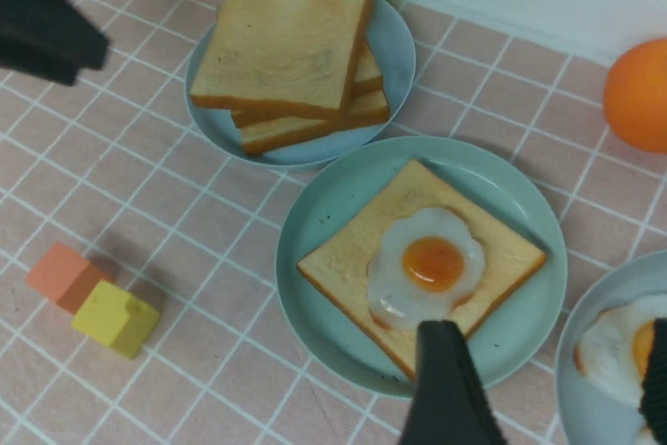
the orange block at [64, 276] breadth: 43 mm
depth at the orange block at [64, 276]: 402 mm
